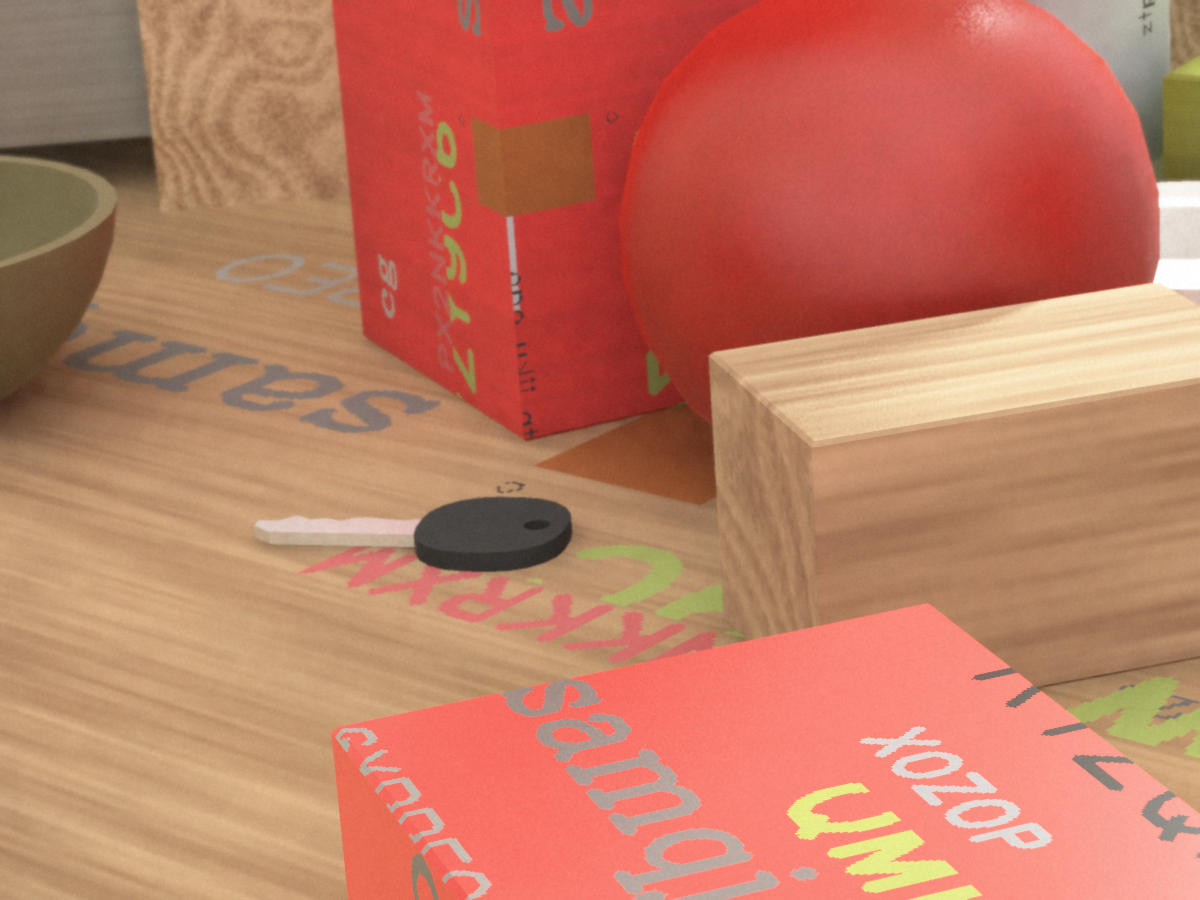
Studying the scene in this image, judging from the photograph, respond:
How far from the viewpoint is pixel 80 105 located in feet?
2.294

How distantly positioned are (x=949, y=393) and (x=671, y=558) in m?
0.071

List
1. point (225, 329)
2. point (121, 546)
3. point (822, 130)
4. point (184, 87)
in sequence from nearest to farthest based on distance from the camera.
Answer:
point (822, 130)
point (121, 546)
point (225, 329)
point (184, 87)

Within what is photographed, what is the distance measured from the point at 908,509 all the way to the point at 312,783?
0.270 feet

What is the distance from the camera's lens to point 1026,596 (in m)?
0.434

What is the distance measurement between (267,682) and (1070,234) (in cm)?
12.9

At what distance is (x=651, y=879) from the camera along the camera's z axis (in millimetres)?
338

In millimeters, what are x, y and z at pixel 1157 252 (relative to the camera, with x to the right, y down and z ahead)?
(82, -29, 502)

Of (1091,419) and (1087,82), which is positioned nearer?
(1091,419)

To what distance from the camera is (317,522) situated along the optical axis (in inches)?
19.97

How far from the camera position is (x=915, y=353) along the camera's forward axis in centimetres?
44.9

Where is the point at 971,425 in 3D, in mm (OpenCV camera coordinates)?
(46, -3, 424)

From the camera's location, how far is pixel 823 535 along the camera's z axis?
42.3cm

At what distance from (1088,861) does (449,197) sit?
0.787 ft

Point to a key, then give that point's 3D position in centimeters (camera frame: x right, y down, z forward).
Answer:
(447,533), at (-2.2, 1.2, 49.8)

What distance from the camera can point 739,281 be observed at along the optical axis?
48.0 centimetres

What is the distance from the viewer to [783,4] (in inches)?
19.60

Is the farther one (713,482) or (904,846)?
(713,482)
